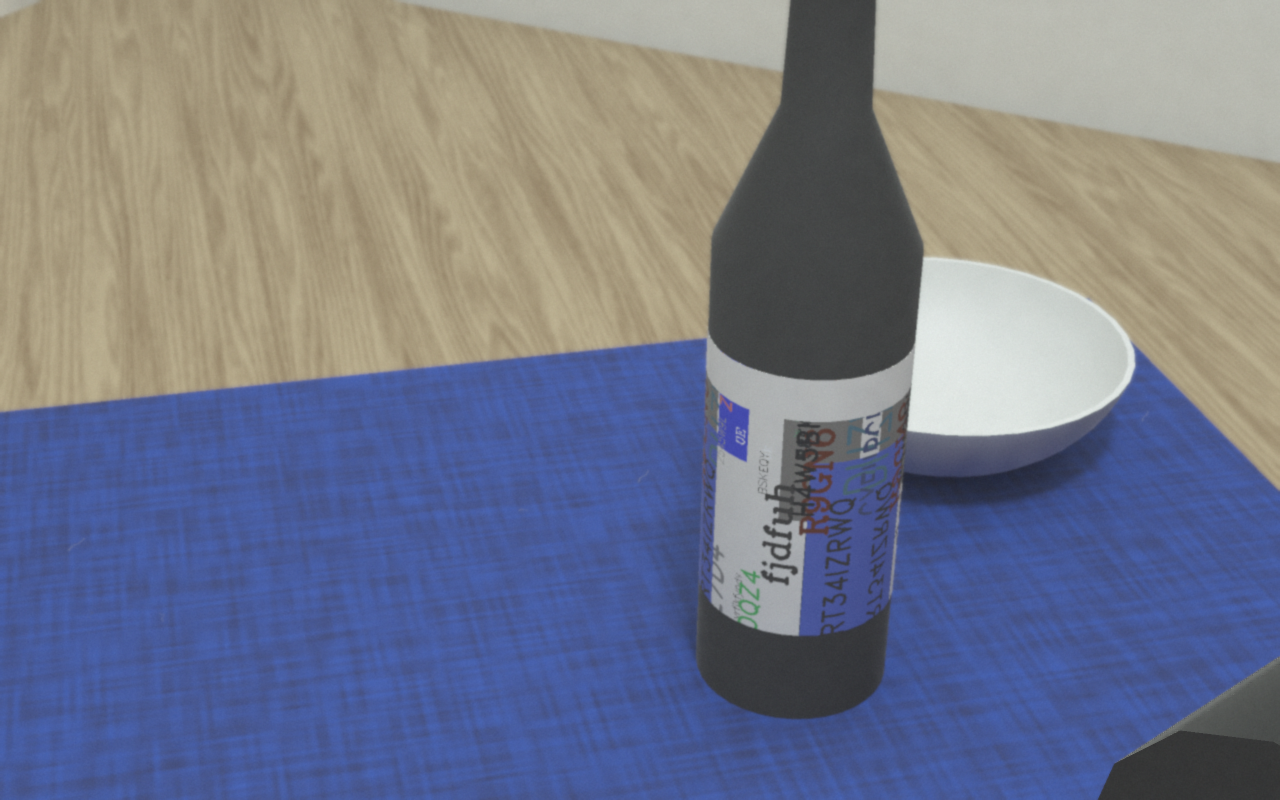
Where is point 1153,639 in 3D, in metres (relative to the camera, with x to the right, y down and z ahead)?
(0.211, 0.099, 0.815)

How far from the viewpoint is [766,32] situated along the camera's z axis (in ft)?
10.941

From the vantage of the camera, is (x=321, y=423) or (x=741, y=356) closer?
(x=741, y=356)

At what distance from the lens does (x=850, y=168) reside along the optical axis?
0.671 metres

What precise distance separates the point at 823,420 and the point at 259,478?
0.322 meters

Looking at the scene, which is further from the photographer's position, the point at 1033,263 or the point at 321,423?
the point at 1033,263

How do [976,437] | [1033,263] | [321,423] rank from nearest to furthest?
1. [976,437]
2. [321,423]
3. [1033,263]

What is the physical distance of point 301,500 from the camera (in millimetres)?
897

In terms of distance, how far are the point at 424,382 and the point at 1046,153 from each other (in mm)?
2221

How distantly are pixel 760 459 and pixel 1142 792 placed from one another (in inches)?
11.45

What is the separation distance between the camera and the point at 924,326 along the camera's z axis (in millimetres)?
1011

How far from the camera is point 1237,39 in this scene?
2.985 m

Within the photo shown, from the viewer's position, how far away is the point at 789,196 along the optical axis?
0.674 meters

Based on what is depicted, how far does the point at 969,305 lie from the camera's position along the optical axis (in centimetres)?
101.0

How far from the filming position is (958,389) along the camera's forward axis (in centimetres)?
98.8

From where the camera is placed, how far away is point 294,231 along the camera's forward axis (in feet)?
9.077

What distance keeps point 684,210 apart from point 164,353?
79.5 centimetres

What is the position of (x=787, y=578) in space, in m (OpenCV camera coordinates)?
(0.055, 0.066, 0.734)

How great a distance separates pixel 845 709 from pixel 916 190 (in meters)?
2.221

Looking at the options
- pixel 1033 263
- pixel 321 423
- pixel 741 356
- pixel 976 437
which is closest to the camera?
pixel 741 356

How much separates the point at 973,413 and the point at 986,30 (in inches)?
90.70

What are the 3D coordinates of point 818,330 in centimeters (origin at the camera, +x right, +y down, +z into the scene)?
(6.2, -2.4, 68.2)

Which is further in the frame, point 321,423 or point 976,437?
point 321,423
